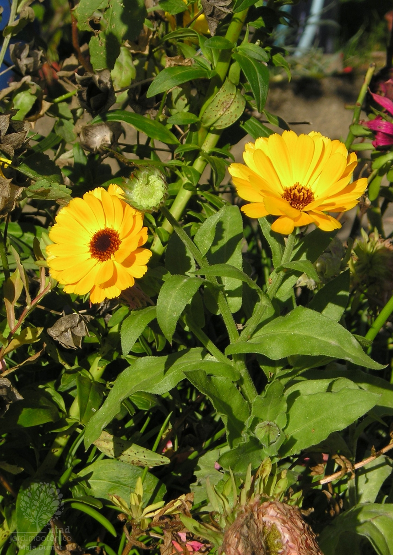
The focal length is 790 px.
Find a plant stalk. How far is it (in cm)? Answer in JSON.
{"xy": [359, 102], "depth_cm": 40.2}
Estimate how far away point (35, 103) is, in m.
0.385
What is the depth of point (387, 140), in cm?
37.5
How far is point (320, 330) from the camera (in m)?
0.299
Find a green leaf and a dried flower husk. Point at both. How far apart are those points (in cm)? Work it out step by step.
Green leaf: pixel (304, 339), depth ≈ 30.0 cm
Dried flower husk: pixel (70, 330), depth ≈ 32.5 cm
Offset across the image ≈ 9.3 cm
Depth offset = 32.5 − 30.0 = 2.5 cm
Distance = √(offset across the image² + depth offset²) = √(9.3² + 2.5²) = 9.6 cm
